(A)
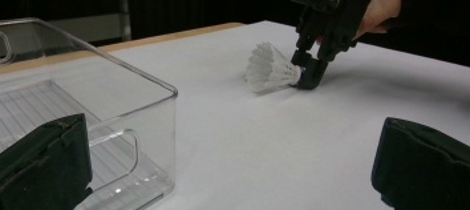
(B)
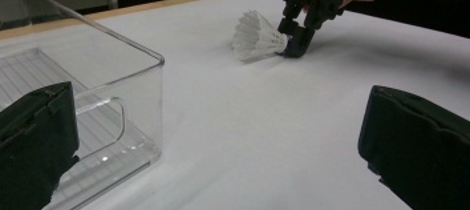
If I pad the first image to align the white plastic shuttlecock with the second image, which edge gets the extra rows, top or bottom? bottom
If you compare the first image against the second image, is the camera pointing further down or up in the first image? up
